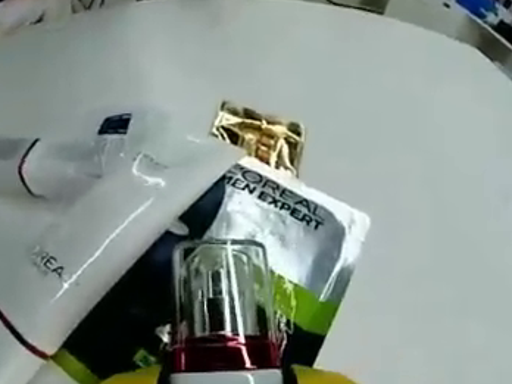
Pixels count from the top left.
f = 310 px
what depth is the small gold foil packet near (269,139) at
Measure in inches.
It's roughly 8.1 in from the lens.
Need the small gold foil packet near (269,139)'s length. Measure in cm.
6.5 cm, roughly.
